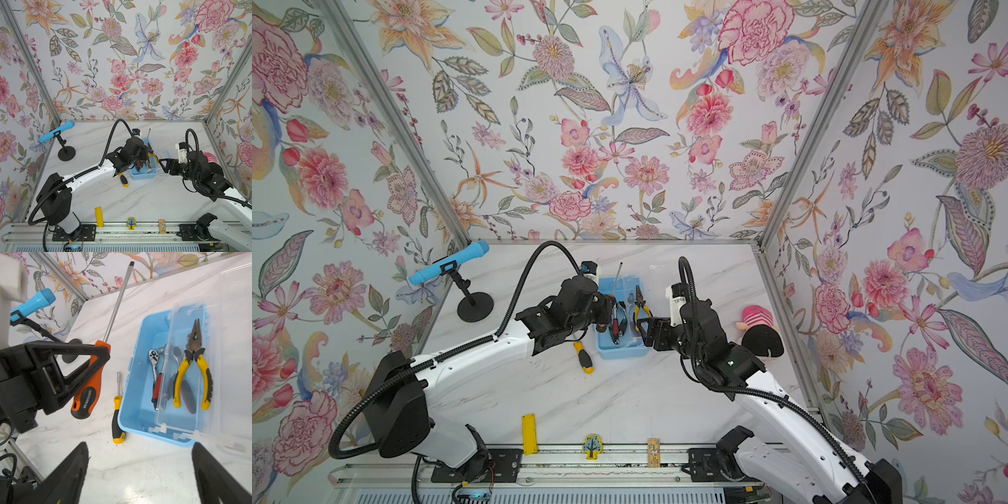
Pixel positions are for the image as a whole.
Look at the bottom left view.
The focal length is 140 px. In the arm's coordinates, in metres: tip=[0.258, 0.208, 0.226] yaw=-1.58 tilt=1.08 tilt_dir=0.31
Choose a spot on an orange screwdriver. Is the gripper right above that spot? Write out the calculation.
Orange screwdriver: at (93, 378)
Spot straight below the gripper: (196, 455)
Offset right in the image ≈ -0.074 m
Offset up in the image ≈ 0.079 m
Image right, in the arm's axes = (cos(yaw), sin(yaw)) = (cos(-1.58), sin(-1.58)) = (-0.009, -1.000)
Image up, in the arm's axes = (-sin(yaw), cos(yaw)) = (1.000, -0.009)
Move = offset right × image right + offset up × image up = -0.074 × (-0.009, -1.000) + 0.079 × (1.000, -0.009) = (0.080, 0.073) m
Goal = tip + move = (0.258, 0.208) + (0.080, 0.073) = (0.338, 0.281) m
Length of the move = √(0.080² + 0.073²) = 0.108 m
Lined up (within 0.02 m)? 0.108 ≥ 0.02, so no
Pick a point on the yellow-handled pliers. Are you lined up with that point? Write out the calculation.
Yellow-handled pliers: at (203, 367)
Spot straight below the gripper: (196, 455)
Offset right in the image ≈ 0.050 m
Offset up in the image ≈ 0.112 m
Image right, in the arm's axes = (cos(yaw), sin(yaw)) = (cos(-1.58), sin(-1.58)) = (-0.009, -1.000)
Image up, in the arm's axes = (-sin(yaw), cos(yaw)) = (1.000, -0.009)
Move = offset right × image right + offset up × image up = 0.050 × (-0.009, -1.000) + 0.112 × (1.000, -0.009) = (0.112, -0.051) m
Goal = tip + move = (0.258, 0.208) + (0.112, -0.051) = (0.370, 0.157) m
Length of the move = √(0.112² + (-0.051)²) = 0.123 m
Lined up (within 0.02 m)? 0.123 ≥ 0.02, so no
